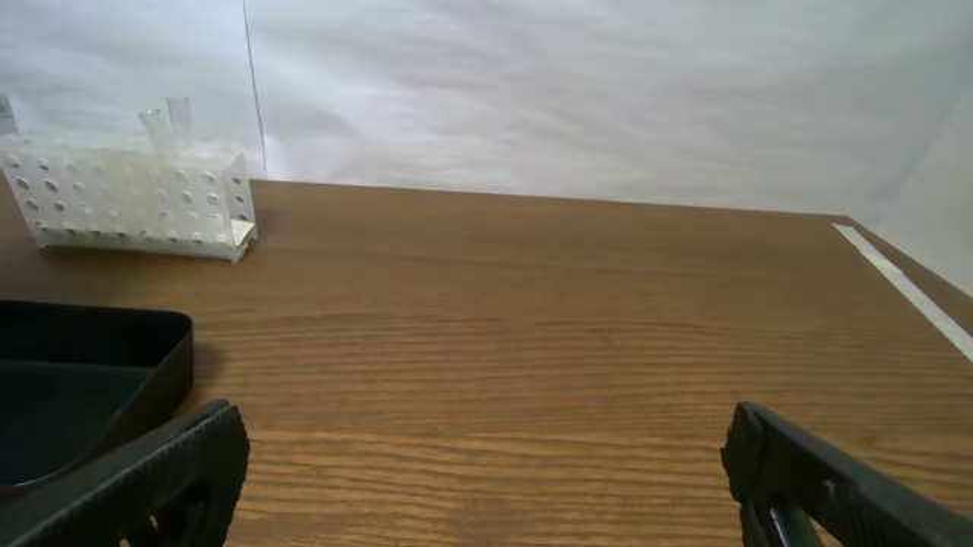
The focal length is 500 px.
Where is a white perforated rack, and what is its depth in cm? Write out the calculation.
Pixel: (113, 192)
Edge pixels: (123, 248), (132, 135)
Apparent size = √((132 − 123)² + (248 − 135)²) = 113 px
Real size ≈ 10.0 cm
Distance = focal length × real size ÷ apparent size = 500 × 10.0 ÷ 113 = 44.2 cm
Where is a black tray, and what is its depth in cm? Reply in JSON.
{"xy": [96, 362], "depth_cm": 33.6}
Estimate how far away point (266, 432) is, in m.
0.301
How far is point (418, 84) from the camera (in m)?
0.564
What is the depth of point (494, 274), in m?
0.480
